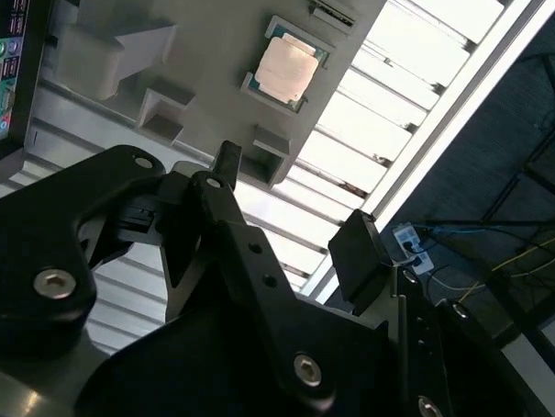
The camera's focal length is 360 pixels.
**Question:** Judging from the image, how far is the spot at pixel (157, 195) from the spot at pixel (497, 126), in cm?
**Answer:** About 132.6 cm, straight-line.

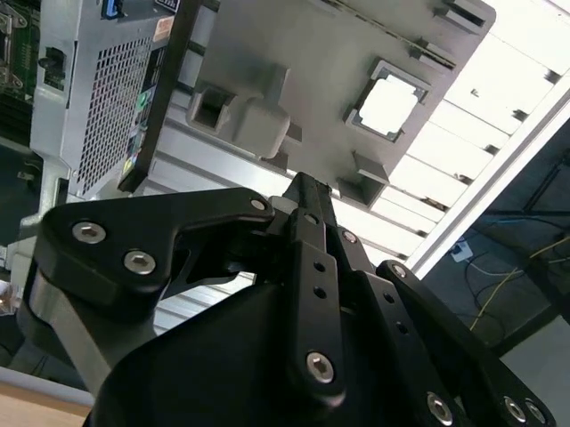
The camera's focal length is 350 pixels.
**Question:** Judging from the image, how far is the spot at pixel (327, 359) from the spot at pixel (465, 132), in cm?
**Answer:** About 35.4 cm, straight-line.

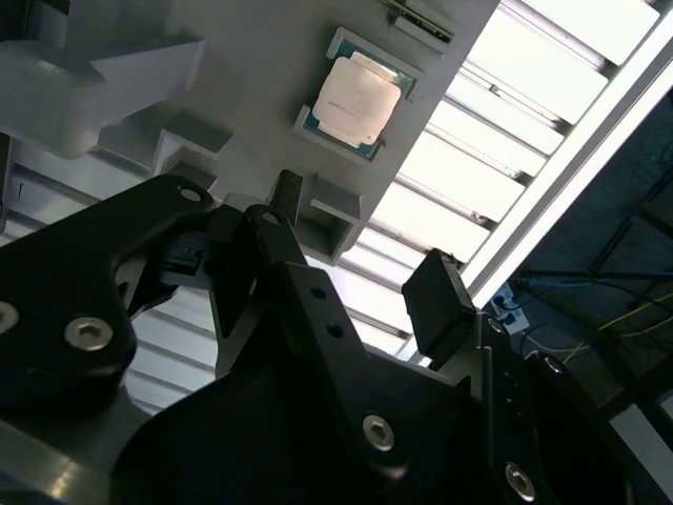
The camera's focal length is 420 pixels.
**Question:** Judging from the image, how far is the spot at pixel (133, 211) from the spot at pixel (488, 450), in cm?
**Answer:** About 8.4 cm, straight-line.

